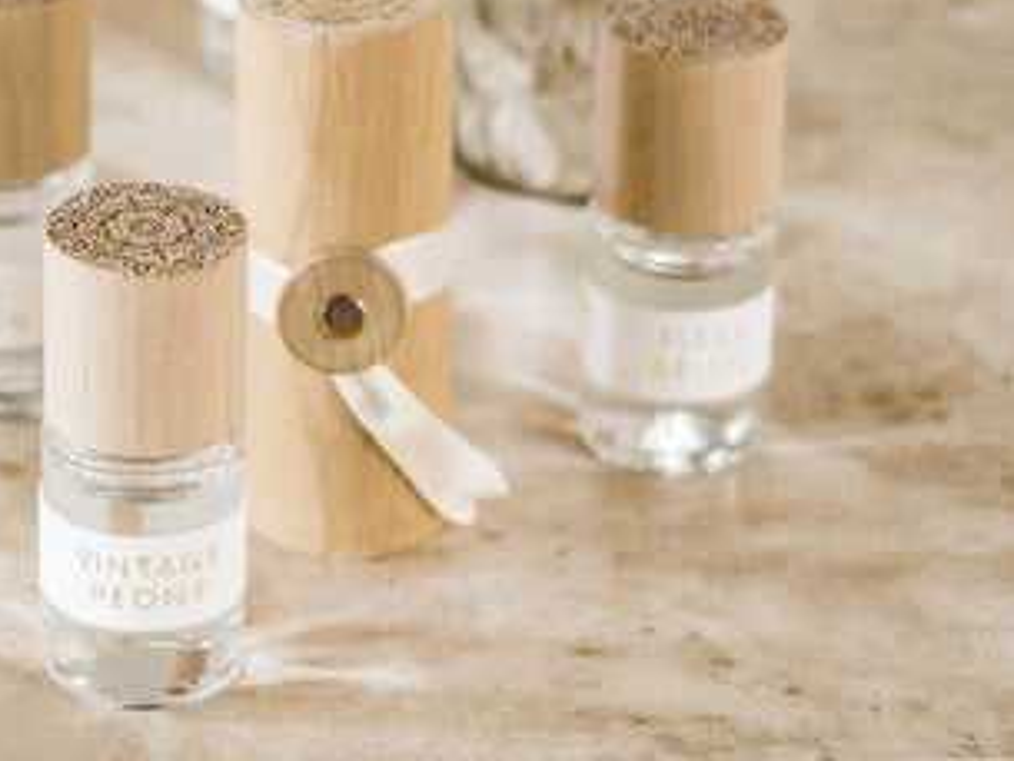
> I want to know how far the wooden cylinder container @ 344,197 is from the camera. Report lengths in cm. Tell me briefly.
64.0 cm or so.
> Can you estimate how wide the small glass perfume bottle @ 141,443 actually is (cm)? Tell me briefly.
Just about 2.8 cm.
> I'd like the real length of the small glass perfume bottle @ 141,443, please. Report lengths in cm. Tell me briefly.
Roughly 7.4 cm.
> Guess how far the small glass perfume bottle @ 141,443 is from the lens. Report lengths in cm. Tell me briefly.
The small glass perfume bottle @ 141,443 sits about 60.8 cm away.
